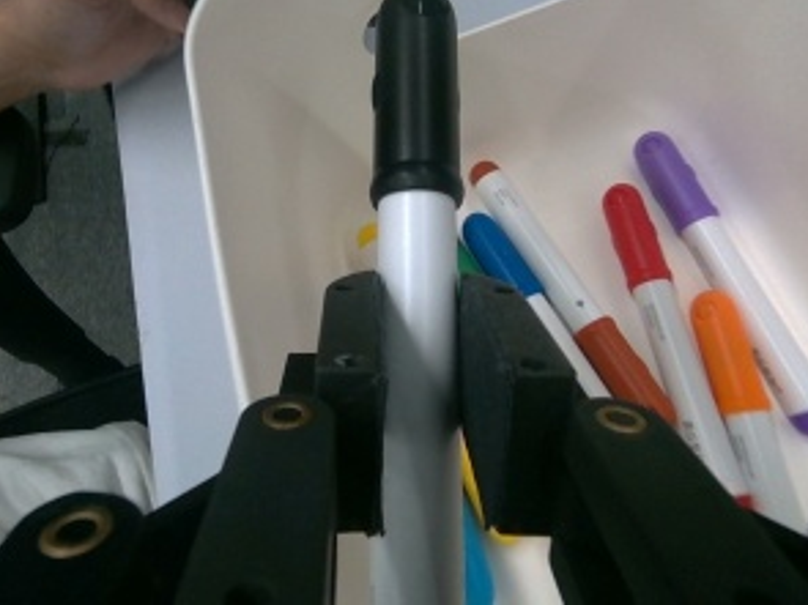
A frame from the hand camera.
If the gripper were directly over the magenta-capped marker at <666, 173> but should be over the magenta marker at <801, 392>, which way should it shift to correct the error, left or right?
Answer: right
Of the two upright gridlines in a rule-of-thirds overlay, which one, left or right, is more distant from the magenta-capped marker at <666, 173>?
Answer: left
Would turning the camera left swing it toward or away from the magenta marker at <801, 392>?
Answer: away from
Which side of the image is free of the white bin at <757, 50>, left or right?
Answer: left
